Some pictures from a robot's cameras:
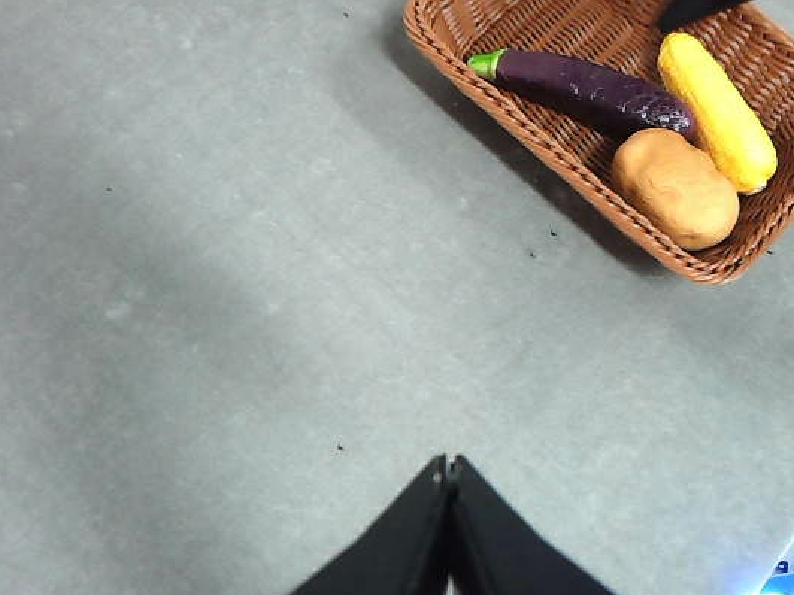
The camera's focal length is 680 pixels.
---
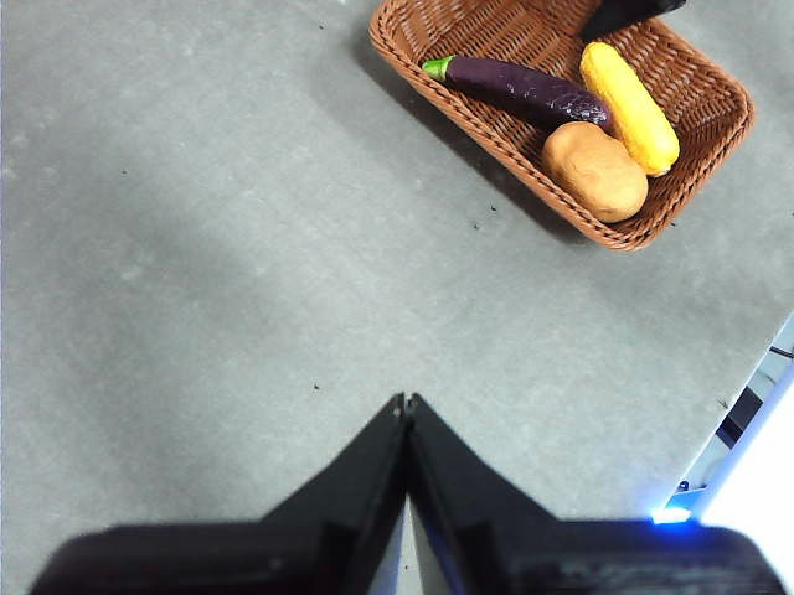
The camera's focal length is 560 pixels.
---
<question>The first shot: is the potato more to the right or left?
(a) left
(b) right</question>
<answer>b</answer>
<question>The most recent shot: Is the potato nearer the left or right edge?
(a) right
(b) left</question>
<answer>a</answer>
